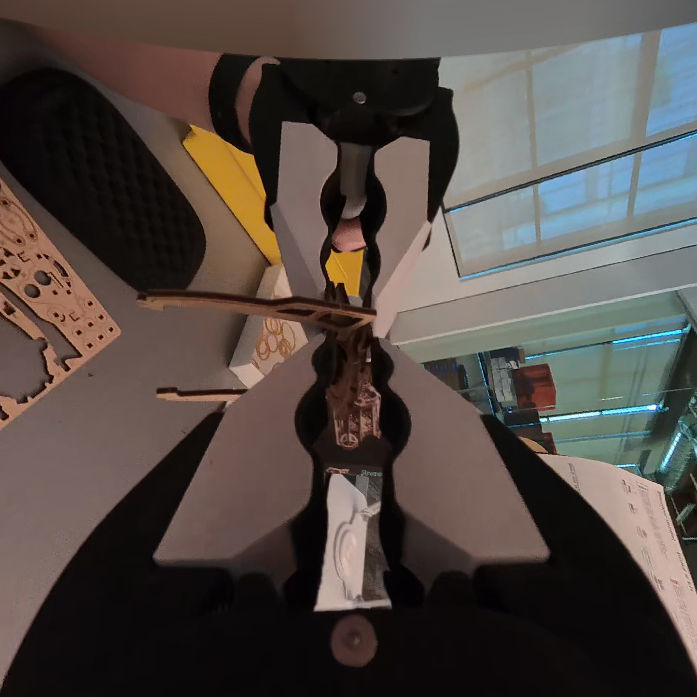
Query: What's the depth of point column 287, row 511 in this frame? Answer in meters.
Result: Approximately 0.070 meters.
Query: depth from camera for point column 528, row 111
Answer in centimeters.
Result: Approximately 266.4 centimeters.
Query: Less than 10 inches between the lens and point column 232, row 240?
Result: No.
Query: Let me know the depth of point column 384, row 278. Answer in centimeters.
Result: Approximately 15.8 centimeters.
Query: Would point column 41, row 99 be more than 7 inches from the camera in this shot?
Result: Yes.
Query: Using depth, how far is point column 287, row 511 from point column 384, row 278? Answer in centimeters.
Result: Approximately 10.8 centimeters.
